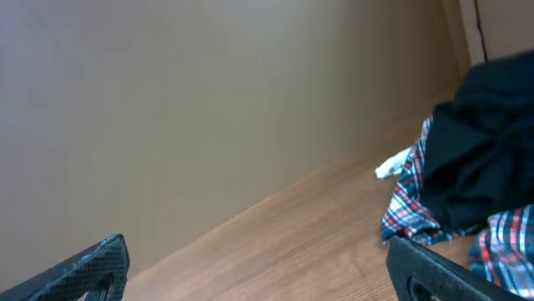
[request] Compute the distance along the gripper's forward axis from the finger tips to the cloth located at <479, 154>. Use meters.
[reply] The cloth located at <479, 154> is 0.203 m ahead.
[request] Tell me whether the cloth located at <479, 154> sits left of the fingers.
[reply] no
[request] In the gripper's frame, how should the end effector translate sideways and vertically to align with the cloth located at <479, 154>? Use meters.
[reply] Go 0.241 m right and 0.059 m down.
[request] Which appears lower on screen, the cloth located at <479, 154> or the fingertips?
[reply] In the 2D image, the fingertips appear lower than the cloth located at <479, 154>.
